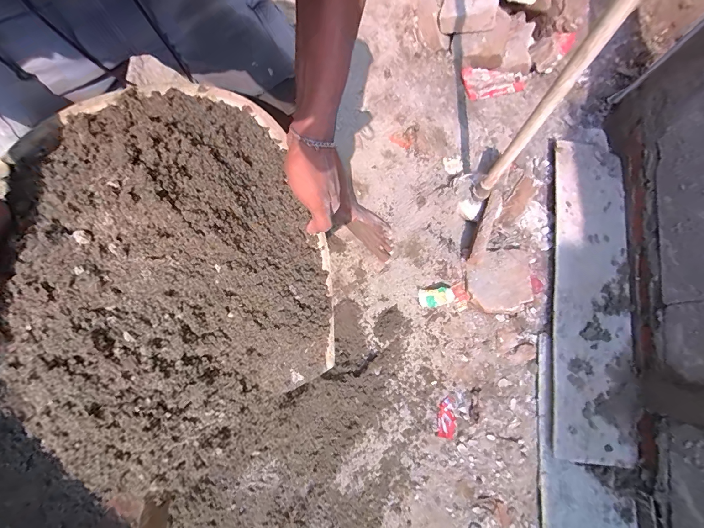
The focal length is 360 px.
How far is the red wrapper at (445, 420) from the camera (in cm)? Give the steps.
Endpoints: (447, 397), (446, 438)
True span: about 12.3 cm
Span in pixels = sqrt((447 - 446)^2 + (438 - 397)^2) = 41 px
Distance = focal length * true span / span in pixels = 360 * 12.3 / 41 = 108.0 cm
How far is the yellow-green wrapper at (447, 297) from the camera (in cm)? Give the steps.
Endpoints: (417, 297), (469, 294)
True span: about 16.1 cm
Span in pixels = sqrt((469 - 417)^2 + (297 - 294)^2) = 52 px
Distance = focal length * true span / span in pixels = 360 * 16.1 / 52 = 111.5 cm
